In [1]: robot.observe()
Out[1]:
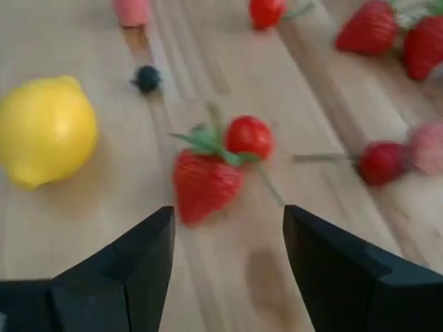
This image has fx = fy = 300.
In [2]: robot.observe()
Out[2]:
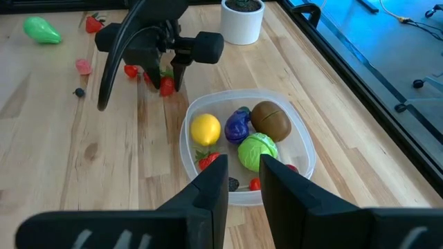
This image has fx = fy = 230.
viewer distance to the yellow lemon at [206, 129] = 0.31 m.
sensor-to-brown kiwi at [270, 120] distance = 0.32 m.
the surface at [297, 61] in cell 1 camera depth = 0.20 m.
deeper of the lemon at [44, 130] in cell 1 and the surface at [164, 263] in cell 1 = The lemon at [44, 130] in cell 1.
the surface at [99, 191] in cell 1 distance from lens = 0.15 m.
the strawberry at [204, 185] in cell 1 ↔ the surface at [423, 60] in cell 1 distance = 0.16 m.
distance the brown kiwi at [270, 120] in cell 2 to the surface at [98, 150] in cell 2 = 0.25 m.
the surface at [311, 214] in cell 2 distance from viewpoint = 0.06 m.
